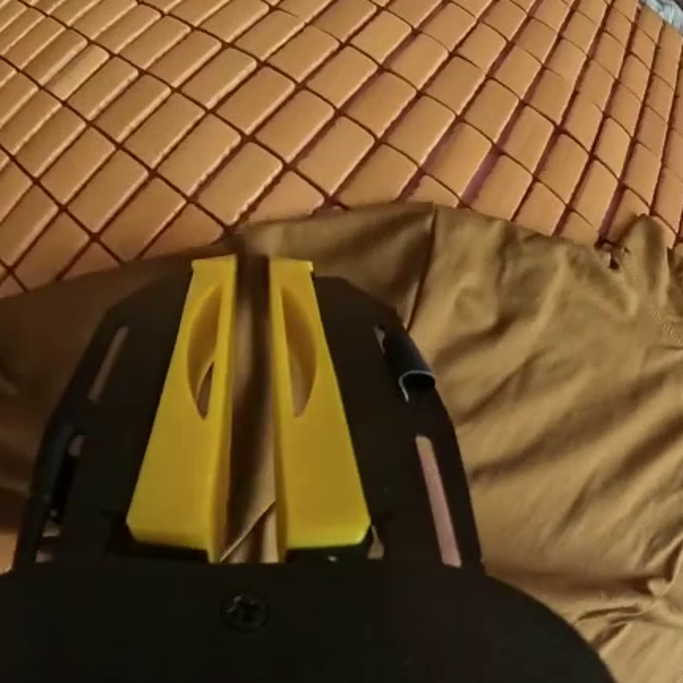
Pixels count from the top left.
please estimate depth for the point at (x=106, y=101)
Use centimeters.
Approximately 18.8 cm.
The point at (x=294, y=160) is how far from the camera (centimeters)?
Depth: 19.8 cm.
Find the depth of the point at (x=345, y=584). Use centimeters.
That's 5.4 cm.
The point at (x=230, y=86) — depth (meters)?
Estimated at 0.197 m.
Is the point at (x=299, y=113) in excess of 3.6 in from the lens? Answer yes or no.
Yes
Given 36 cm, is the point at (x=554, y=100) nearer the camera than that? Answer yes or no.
Yes
